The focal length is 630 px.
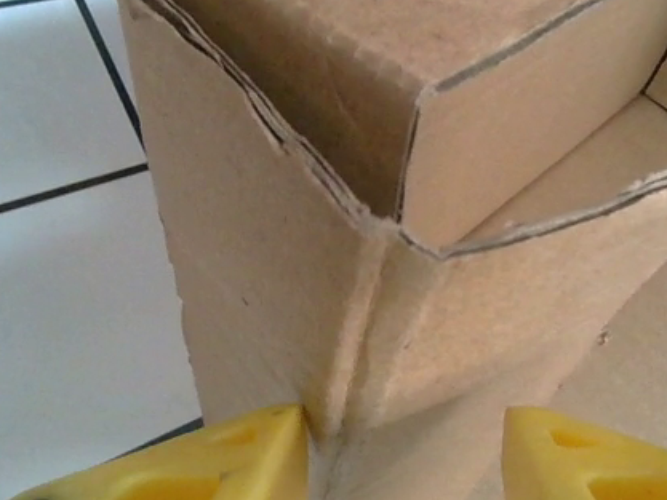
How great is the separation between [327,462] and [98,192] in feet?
0.584

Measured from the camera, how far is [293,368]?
3.84 inches

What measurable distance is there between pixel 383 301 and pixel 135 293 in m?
0.175

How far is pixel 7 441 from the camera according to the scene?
201mm

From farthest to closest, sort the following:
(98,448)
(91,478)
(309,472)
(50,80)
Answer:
(50,80) → (98,448) → (309,472) → (91,478)

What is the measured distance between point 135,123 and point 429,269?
0.729ft

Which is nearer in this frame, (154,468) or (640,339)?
(154,468)

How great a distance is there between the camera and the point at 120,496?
0.072 metres

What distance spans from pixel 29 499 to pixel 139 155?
7.83 inches

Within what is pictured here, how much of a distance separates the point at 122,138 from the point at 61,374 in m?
0.095

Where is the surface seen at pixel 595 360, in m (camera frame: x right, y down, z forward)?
(0.103, 0.043, 0.243)

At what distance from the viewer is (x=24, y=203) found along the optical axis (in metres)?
0.237

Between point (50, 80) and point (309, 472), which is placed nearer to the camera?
point (309, 472)

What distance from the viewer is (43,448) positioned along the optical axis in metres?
0.201

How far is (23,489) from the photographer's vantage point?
7.70 inches

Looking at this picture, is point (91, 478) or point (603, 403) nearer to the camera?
point (91, 478)

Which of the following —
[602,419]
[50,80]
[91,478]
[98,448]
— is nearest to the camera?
[91,478]

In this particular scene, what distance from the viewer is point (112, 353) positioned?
0.217 m

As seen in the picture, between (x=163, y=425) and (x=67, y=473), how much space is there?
1.14 inches

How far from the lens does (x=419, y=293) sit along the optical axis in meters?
0.067

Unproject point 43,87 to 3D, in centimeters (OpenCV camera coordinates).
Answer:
(-11.6, -6.6, 26.1)

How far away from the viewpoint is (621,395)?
0.780 ft

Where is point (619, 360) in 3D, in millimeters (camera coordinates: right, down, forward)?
(114, 44, 244)
